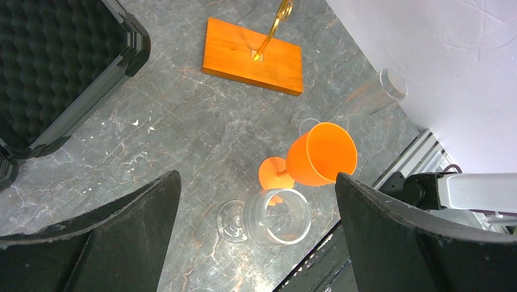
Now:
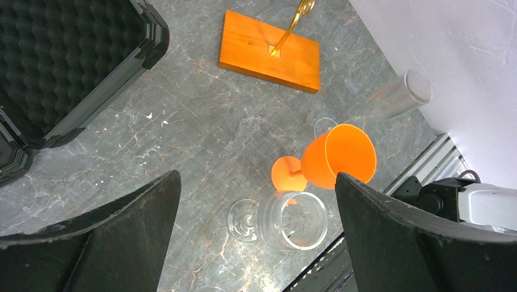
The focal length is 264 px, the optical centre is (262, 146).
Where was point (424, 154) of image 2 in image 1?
[407, 150]
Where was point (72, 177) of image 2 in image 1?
[60, 186]
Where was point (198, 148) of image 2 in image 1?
[185, 152]
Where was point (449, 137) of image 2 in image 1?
[431, 132]
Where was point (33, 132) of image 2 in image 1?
[18, 142]
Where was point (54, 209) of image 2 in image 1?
[42, 218]
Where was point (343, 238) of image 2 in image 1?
[332, 235]
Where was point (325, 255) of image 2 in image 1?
[315, 252]
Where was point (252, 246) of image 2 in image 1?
[242, 246]
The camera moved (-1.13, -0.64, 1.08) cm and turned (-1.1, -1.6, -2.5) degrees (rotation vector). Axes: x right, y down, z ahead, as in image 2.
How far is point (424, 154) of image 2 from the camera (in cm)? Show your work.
Same point in image 1: (407, 150)
Lens distortion: small
With the camera's turn undone = (407, 150) rotated by (1.1, 1.6, 2.5) degrees = (416, 152)
Parallax in x = 416 - 424 = -8 px, too small to triangulate
Depth ≈ 65.1 cm
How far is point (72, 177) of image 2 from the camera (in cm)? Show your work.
Same point in image 1: (60, 186)
Lens distortion: small
With the camera's turn undone = (60, 186) rotated by (1.1, 1.6, 2.5) degrees = (71, 172)
Parallax in y = 172 - 177 = -5 px, too small to triangulate
Depth ≈ 35.2 cm
